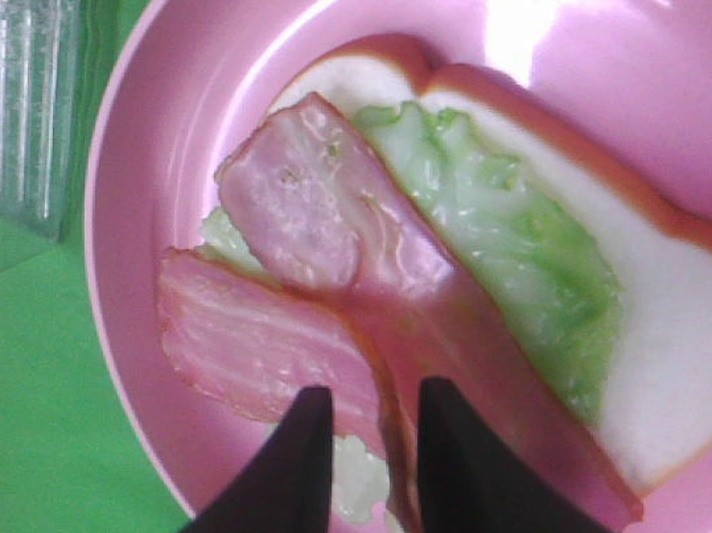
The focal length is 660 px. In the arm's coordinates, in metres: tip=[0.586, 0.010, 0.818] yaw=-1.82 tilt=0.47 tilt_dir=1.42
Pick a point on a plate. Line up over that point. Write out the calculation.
Plate: at (665, 60)
Where the gripper would land: (440, 333)
Gap right in the picture: about 0.036 m
Gap up in the picture: about 0.061 m
Picture right, in the arm's axes = (cos(yaw), sin(yaw)) = (cos(-1.82), sin(-1.82)) = (-0.247, -0.969)
Picture up, in the arm's axes = (-sin(yaw), cos(yaw)) = (0.969, -0.247)
Move = gap right * picture right + gap up * picture up = 0.036 * (-0.247, -0.969) + 0.061 * (0.969, -0.247) = (0.050, -0.050) m
Goal = tip + move = (0.586, 0.010) + (0.050, -0.050) = (0.636, -0.040) m
Distance to move = sqrt(0.050^2 + (-0.050)^2) = 0.071 m
Lined up before the move (within 0.02 m)? 0.071 >= 0.02, so no
